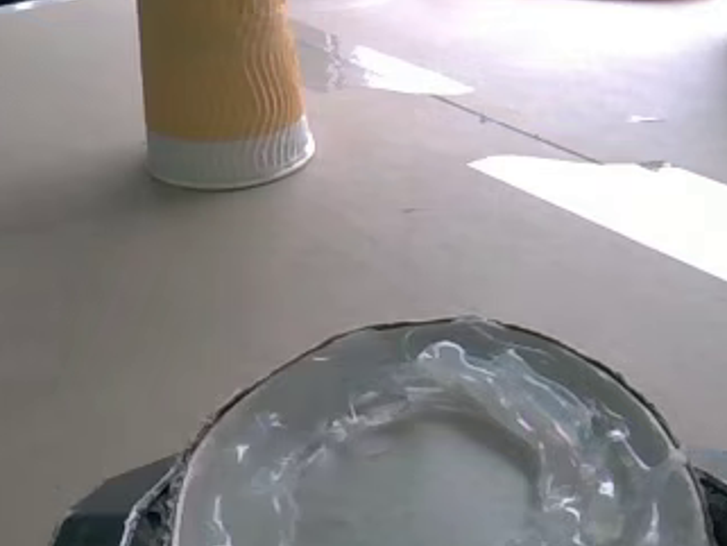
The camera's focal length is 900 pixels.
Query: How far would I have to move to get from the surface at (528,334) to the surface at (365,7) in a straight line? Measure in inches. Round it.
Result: Estimated: 20 in.
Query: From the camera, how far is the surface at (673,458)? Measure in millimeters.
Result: Estimated at 80 mm.
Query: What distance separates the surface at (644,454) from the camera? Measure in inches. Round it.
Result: It's roughly 3 in from the lens.
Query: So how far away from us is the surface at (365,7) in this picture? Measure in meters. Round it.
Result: That's 0.58 m.
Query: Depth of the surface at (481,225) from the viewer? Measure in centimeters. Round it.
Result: The surface at (481,225) sits about 31 cm away.
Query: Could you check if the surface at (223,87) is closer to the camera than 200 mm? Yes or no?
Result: No.
